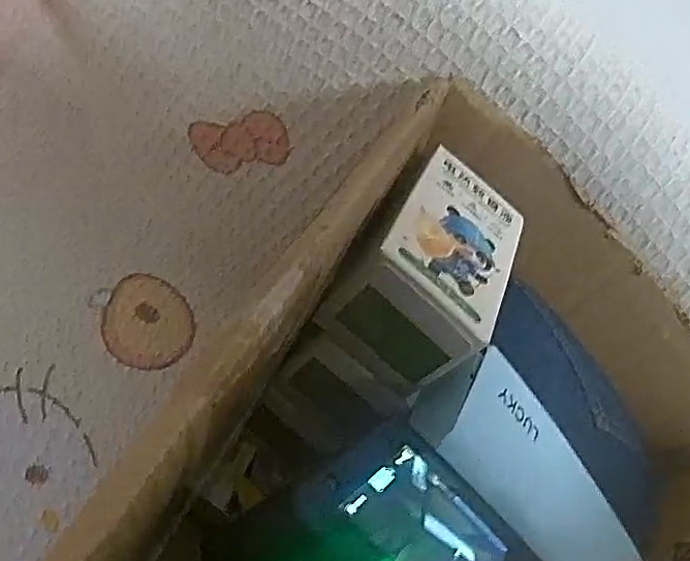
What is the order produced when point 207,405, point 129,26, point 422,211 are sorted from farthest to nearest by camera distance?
point 129,26 > point 422,211 > point 207,405

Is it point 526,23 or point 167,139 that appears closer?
point 526,23

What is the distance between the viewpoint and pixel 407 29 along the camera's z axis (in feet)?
0.847

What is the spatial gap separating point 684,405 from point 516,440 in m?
0.129

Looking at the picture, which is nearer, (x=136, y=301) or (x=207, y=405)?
(x=207, y=405)

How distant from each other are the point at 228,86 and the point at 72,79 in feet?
0.326

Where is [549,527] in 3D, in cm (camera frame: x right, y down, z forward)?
(7.9, 8.4, 21.3)

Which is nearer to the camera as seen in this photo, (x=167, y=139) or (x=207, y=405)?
(x=207, y=405)

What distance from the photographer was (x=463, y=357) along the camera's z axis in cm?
21.1

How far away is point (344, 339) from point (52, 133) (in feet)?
0.750

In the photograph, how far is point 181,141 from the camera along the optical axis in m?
0.330

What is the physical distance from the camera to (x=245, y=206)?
342 mm

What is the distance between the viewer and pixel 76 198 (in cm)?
33.9

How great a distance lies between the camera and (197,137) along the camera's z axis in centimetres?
32.7

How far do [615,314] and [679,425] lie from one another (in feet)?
0.240

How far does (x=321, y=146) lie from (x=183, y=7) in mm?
95

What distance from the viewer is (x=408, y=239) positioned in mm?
209

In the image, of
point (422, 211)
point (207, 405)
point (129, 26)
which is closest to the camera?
point (207, 405)

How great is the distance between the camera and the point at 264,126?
31.0cm

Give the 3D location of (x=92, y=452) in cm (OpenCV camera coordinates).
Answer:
(-11.9, 7.9, 27.4)

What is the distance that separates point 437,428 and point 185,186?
207 millimetres

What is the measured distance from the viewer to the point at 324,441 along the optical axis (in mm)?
265

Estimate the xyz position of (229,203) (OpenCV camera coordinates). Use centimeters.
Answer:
(-6.1, -4.3, 34.2)
